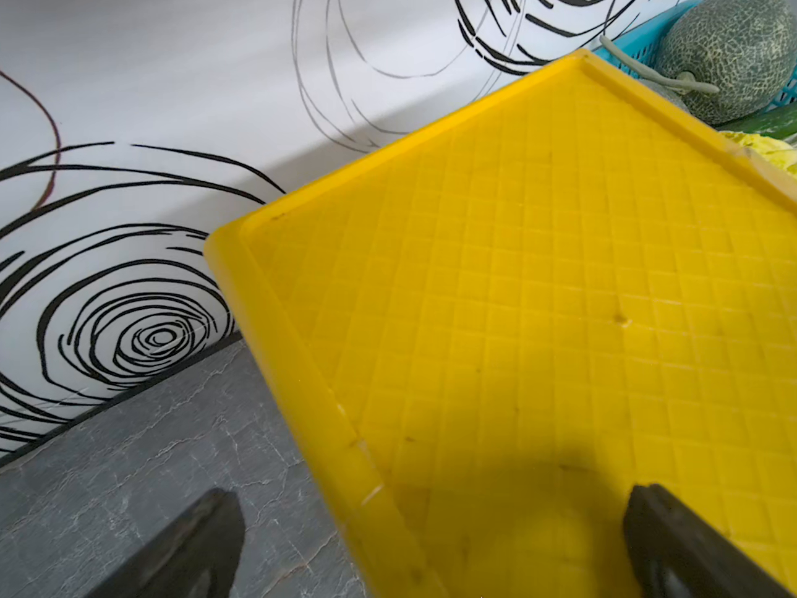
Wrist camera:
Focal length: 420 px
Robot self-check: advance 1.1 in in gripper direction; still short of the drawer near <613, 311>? Yep
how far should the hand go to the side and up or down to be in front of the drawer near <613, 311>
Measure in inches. right by 2.2, up by 0.8
